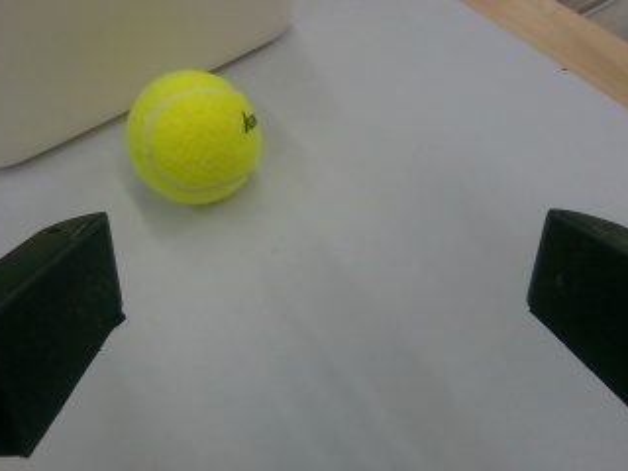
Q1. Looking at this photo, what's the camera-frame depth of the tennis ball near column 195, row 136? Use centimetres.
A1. 18.9 centimetres

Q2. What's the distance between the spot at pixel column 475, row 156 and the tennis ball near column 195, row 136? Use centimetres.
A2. 16.7 centimetres

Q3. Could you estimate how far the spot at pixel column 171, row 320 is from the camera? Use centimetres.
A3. 20.2 centimetres

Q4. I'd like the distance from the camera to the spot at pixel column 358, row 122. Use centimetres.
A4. 27.2 centimetres

